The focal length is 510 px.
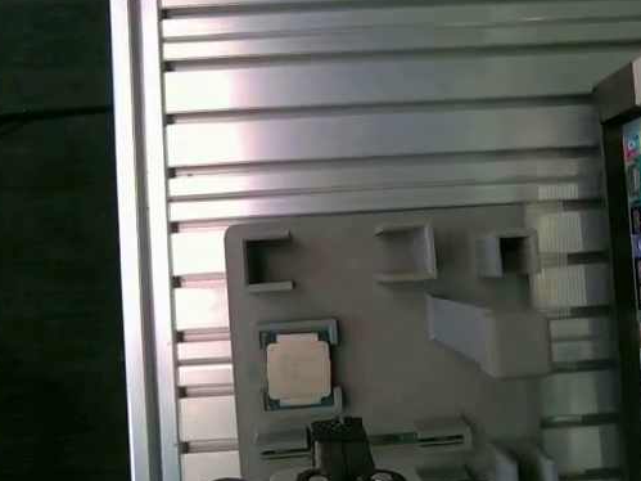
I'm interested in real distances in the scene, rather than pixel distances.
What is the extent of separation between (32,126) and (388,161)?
1135 mm

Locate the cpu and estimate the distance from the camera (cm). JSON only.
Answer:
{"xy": [296, 368], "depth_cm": 34.7}

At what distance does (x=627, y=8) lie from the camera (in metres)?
0.389

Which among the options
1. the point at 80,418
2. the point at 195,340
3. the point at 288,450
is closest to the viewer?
the point at 288,450

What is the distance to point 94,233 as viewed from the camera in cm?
120.1

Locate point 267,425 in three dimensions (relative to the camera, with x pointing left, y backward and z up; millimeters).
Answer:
(37, -359, -131)

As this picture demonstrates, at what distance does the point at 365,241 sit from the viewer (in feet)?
1.209

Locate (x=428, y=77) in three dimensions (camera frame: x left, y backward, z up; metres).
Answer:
(-0.080, -0.381, 0.121)

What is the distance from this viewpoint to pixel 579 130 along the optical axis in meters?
0.384

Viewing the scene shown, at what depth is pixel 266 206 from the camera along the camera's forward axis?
37.4 cm

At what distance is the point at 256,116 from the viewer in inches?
14.86

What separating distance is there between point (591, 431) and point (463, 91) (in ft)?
0.877

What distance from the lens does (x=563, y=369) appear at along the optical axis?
0.376 metres

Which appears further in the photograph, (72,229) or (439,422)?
(72,229)

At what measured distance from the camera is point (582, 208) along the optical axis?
382mm

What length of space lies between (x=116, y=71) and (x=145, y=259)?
0.141 metres

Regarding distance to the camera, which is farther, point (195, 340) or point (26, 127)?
point (26, 127)

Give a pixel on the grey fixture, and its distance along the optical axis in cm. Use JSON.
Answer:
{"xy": [388, 355], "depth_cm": 36.6}

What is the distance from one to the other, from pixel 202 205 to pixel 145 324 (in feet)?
0.316
